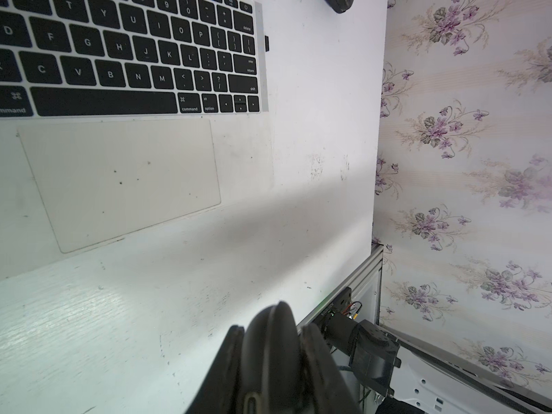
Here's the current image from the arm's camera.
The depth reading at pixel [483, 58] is 48.6 centimetres.
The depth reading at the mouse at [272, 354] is 7.4 centimetres.
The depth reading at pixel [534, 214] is 49.8 centimetres.
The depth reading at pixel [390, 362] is 39.6 centimetres.
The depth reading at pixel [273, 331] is 7.9 centimetres.
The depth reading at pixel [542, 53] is 43.4 centimetres.
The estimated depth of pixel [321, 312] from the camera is 48.5 centimetres.
